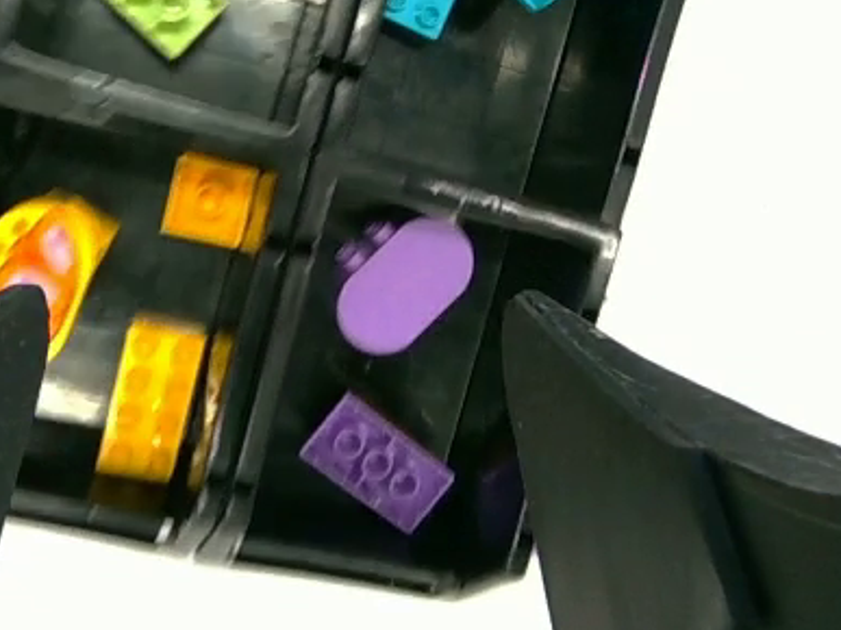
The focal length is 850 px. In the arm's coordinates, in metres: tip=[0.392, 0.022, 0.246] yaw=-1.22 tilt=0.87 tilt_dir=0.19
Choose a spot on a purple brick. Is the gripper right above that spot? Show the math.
Purple brick: pixel (372, 457)
Going straight down, the gripper lands at: (197, 237)
Gap right in the image ≈ 0.076 m
Gap up in the image ≈ -0.096 m
Image right, in the arm's axes = (cos(yaw), sin(yaw)) = (cos(-1.22), sin(-1.22)) = (0.344, -0.939)
Image up, in the arm's axes = (-sin(yaw), cos(yaw)) = (0.939, 0.344)
Move = gap right × image right + gap up × image up = 0.076 × (0.344, -0.939) + (-0.096) × (0.939, 0.344) = (-0.064, -0.104) m
Goal = tip + move = (0.392, 0.022) + (-0.064, -0.104) = (0.328, -0.082) m
Length of the move = √((-0.064)² + (-0.104)²) = 0.122 m
Lined up (within 0.02 m)? 0.122 ≥ 0.02, so no
